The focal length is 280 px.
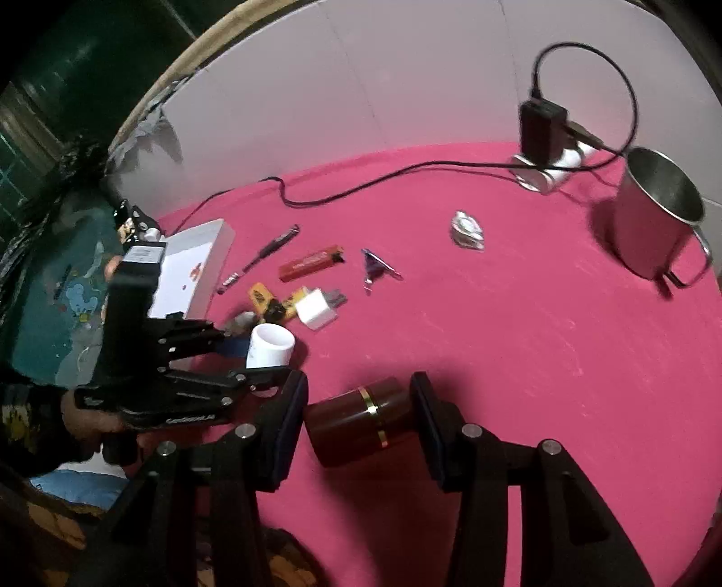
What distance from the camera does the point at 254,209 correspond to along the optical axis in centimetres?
42.5

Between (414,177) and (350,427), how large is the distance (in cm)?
30.6

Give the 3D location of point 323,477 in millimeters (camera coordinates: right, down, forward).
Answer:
(-31, 151, 209)

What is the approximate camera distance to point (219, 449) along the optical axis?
0.07m

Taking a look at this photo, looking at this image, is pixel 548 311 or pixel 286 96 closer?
pixel 548 311

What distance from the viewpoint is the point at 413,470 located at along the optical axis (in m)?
0.18

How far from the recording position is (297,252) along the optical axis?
334 mm

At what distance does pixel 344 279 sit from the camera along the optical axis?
11.32 inches

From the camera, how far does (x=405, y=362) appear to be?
22.6cm

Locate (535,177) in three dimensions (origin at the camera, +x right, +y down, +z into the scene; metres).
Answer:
(0.187, -0.135, 0.228)

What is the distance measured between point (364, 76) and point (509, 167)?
0.21 meters

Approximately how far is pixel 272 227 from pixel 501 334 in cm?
32.7

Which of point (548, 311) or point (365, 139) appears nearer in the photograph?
point (548, 311)

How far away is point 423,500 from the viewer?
16.9 centimetres

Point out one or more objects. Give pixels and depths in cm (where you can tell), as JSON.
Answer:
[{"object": "steel mug", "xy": [657, 221]}, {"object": "black adapter", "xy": [544, 140], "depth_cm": 18.6}, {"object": "dark brown jar", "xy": [361, 420], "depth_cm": 9.7}, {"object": "white box", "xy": [194, 266], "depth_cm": 42.2}]

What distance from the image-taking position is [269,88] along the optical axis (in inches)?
11.36

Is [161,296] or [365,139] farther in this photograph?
[161,296]

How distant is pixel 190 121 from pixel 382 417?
531 mm
